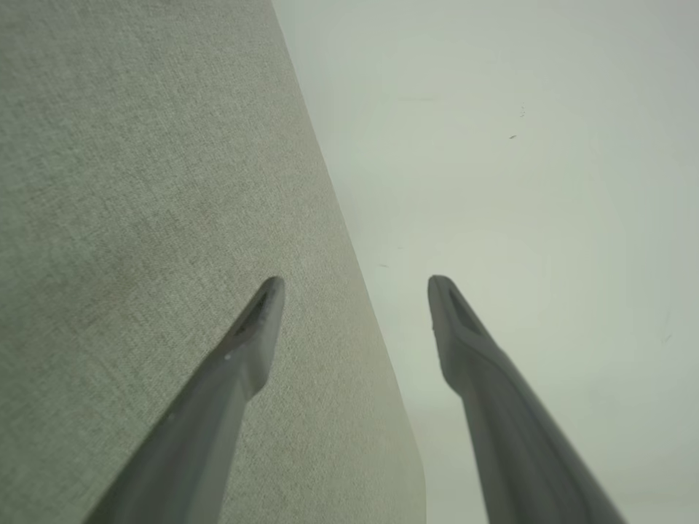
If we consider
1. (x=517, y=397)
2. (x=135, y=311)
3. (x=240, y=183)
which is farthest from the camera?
(x=240, y=183)

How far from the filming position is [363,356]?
42.3cm

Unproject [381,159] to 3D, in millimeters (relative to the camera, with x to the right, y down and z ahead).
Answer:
(52, -166, 577)

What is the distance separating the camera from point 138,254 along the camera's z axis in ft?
0.485

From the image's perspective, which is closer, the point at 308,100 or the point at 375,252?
the point at 308,100

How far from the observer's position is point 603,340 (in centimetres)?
68.4

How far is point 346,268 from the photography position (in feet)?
1.426

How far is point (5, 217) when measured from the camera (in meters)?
0.107

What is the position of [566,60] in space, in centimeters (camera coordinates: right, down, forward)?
(30.1, -28.1, 48.8)

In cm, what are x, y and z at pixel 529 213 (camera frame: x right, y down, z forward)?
(30.3, -8.1, 59.1)

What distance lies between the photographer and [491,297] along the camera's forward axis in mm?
673

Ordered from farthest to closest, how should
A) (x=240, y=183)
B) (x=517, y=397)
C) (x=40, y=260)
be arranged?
(x=240, y=183), (x=40, y=260), (x=517, y=397)

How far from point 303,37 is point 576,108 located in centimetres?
41.0

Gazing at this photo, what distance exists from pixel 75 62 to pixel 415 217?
53.0 cm

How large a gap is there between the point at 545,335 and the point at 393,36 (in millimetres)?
606

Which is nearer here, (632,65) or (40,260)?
(40,260)

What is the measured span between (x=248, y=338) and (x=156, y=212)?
0.108m

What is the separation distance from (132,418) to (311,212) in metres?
0.242

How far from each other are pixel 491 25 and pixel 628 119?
0.804ft

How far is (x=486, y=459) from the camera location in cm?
6.7

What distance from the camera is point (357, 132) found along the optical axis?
562mm

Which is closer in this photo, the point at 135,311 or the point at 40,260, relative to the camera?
the point at 40,260

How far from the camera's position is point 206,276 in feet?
0.596
